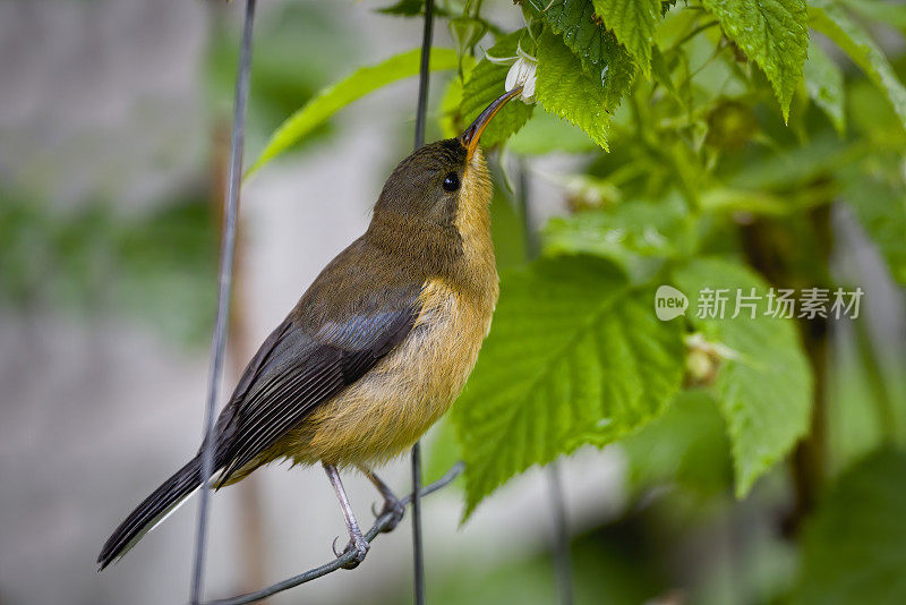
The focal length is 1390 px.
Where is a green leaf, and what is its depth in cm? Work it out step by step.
Position in the image: (562, 369)
Edges: (464, 514), (650, 292)
Apparent span = √((650 - 464)² + (514 - 292)²) = 290 px
Actual span ≈ 7.0 cm
Depth = focal length · actual span / apparent span = 1390 · 7.0 / 290 = 33.6 cm
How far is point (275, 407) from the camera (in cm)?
31.3
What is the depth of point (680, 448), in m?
0.453
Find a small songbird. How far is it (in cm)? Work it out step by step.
Position in the image: (362, 341)
Edges: (104, 565), (519, 90)
Apparent span = √((519 - 104)² + (565 - 90)²) = 631 px
Actual span ≈ 14.5 cm
Depth = focal length · actual span / apparent span = 1390 · 14.5 / 631 = 31.9 cm
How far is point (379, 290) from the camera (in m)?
0.319
